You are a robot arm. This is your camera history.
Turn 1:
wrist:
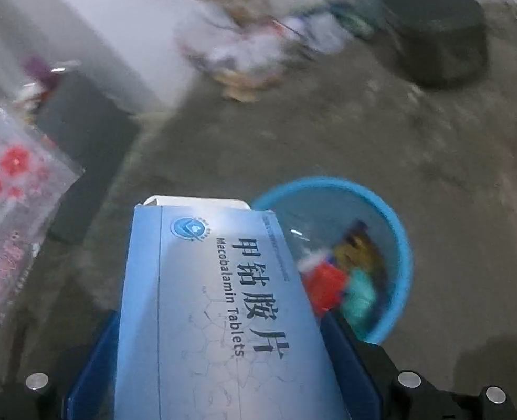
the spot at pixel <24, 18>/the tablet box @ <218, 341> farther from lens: The spot at pixel <24, 18>.
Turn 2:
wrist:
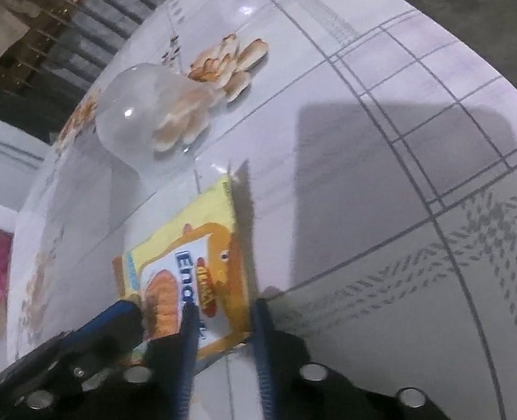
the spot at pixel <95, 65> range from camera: 206.8 cm.
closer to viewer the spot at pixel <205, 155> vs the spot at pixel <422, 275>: The spot at pixel <422, 275>.
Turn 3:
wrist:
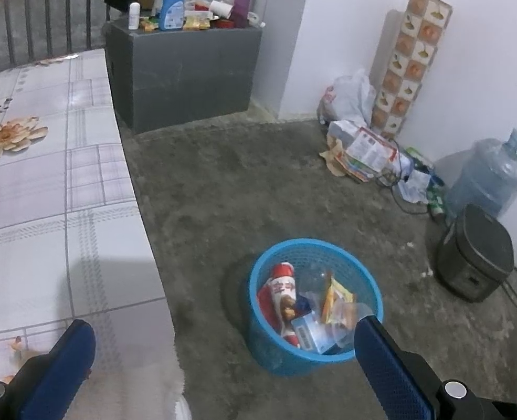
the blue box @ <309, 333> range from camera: 48.7 cm.
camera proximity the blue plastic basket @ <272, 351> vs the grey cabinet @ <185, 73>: The blue plastic basket.
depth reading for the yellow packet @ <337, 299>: 54.3 cm.
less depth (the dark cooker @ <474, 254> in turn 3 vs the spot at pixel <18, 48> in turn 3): The dark cooker @ <474, 254> in turn 3.
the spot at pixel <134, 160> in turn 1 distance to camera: 120.4 cm.
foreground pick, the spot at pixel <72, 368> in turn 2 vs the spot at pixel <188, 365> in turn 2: The spot at pixel <188, 365> in turn 2.
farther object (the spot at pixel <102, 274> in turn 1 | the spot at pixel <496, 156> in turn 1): The spot at pixel <102, 274> in turn 1.
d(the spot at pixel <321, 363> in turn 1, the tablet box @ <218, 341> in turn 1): 3.6 cm.
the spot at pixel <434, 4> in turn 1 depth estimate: 59.2 cm.
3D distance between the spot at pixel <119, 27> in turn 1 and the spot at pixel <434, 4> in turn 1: 105.3 cm.
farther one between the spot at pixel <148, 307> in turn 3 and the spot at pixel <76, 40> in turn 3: The spot at pixel <76, 40> in turn 3.
